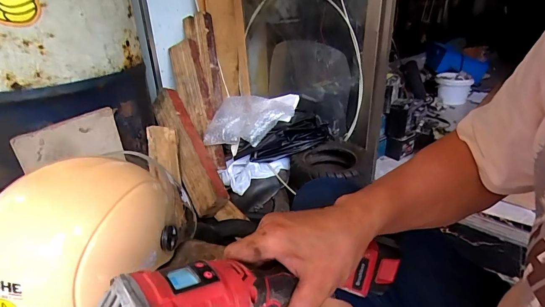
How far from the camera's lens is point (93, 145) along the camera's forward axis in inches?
34.59

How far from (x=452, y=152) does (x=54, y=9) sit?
2.774 ft

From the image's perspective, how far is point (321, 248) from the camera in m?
0.30

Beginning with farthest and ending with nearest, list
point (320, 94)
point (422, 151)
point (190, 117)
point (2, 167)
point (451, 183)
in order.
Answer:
1. point (320, 94)
2. point (190, 117)
3. point (2, 167)
4. point (422, 151)
5. point (451, 183)

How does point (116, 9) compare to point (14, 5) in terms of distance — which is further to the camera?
point (116, 9)

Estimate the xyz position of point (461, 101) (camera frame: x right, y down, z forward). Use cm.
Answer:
(115.3, -31.8, 203.1)

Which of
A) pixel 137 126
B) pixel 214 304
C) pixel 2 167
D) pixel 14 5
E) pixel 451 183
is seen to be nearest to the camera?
pixel 214 304

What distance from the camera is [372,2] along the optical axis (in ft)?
3.27

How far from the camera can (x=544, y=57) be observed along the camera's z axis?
0.26 m

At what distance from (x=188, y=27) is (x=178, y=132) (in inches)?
16.32

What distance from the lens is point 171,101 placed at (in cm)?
111.4

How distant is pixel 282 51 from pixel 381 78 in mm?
422

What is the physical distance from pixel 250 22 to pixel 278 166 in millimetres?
626

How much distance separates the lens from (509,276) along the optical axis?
855 mm

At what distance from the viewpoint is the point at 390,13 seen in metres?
1.04

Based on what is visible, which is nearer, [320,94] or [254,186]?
[254,186]

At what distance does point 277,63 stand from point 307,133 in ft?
1.41

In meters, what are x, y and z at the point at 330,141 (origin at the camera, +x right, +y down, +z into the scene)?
(0.202, -0.042, 1.170)

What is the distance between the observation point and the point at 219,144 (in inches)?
42.91

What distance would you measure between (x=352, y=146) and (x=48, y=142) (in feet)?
2.94

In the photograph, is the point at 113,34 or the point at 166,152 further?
the point at 166,152

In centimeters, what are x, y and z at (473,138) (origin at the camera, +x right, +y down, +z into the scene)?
(23.5, -1.8, 39.1)

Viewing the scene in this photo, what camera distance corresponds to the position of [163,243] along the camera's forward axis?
463 mm
